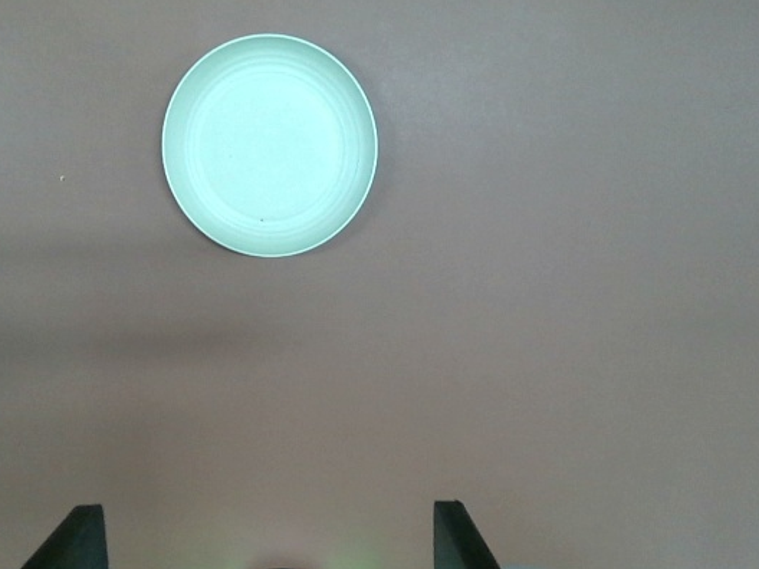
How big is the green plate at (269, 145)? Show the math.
Actual span ≈ 22.9 cm
Opposite edges: (270, 35), (270, 257)
Span in the image = 257 - 35 = 222 px
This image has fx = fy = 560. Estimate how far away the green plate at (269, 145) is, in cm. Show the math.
Depth = focal length · actual span / span in the image = 560 · 22.9 / 222 = 57.8 cm
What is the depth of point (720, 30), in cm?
57.8
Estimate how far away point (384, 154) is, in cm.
60.6
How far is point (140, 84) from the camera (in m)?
0.582
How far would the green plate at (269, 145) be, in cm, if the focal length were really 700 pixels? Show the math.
Depth = focal length · actual span / span in the image = 700 · 22.9 / 222 = 72.2 cm
